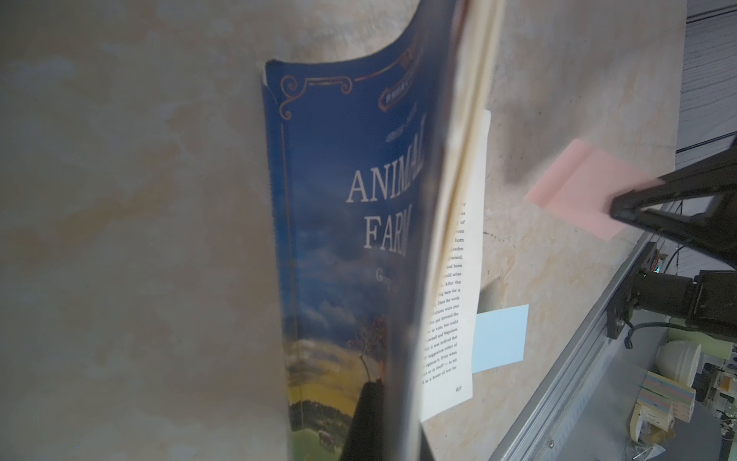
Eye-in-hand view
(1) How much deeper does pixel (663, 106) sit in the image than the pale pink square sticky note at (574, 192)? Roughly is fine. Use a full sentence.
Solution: Pixel (663, 106) sits deeper in the scene than the pale pink square sticky note at (574, 192), by 0.21 meters.
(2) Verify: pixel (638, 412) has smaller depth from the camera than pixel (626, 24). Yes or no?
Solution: no
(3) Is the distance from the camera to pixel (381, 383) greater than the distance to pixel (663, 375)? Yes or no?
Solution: no
